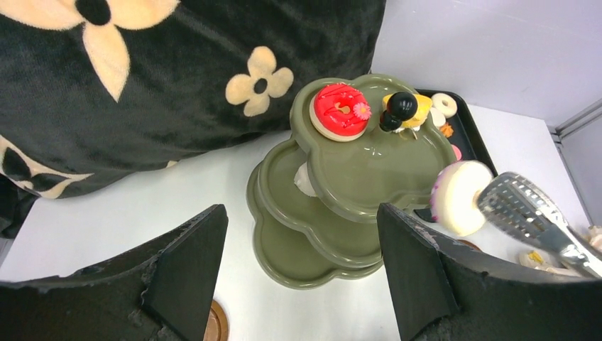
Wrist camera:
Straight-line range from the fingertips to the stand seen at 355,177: 18.3 cm.
